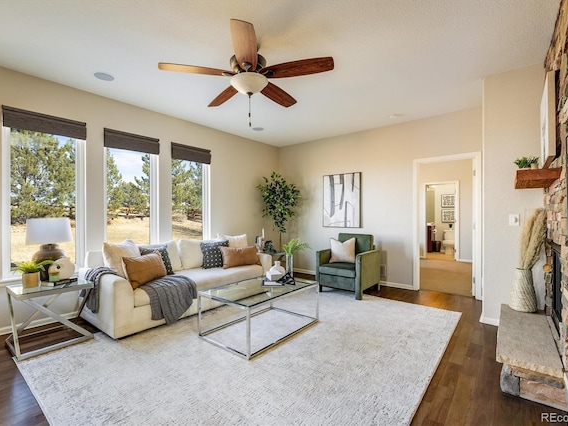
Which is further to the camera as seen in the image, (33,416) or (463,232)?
(463,232)

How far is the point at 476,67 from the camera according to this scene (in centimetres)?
291

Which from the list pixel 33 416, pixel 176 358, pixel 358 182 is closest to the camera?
pixel 33 416

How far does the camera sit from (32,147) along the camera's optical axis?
322 cm

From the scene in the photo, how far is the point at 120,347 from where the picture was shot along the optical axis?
2643mm

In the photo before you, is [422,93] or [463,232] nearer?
[422,93]

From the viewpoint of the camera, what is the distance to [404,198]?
4.67 metres

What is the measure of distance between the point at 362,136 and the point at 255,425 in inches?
183

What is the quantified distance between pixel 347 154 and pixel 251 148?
75.5 inches

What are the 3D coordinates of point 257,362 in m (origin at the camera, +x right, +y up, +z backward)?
(-0.22, -1.24, -2.37)

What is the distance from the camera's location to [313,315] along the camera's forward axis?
3.46 metres

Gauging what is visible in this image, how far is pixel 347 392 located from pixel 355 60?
2.88 meters

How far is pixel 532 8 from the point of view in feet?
6.83

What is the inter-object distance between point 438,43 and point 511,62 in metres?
0.95

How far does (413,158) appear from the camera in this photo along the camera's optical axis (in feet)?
15.1

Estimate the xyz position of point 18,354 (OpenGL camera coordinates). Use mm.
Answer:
(-2252, -1200, -2430)

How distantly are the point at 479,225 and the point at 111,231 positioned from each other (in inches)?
204

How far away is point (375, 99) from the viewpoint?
3.74 m

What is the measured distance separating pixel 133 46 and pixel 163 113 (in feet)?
5.92

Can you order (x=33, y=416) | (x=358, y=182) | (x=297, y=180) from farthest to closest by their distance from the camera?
(x=297, y=180)
(x=358, y=182)
(x=33, y=416)

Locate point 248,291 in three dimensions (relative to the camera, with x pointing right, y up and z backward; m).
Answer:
(-0.37, -0.83, -3.01)

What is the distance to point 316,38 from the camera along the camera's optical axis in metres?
2.45
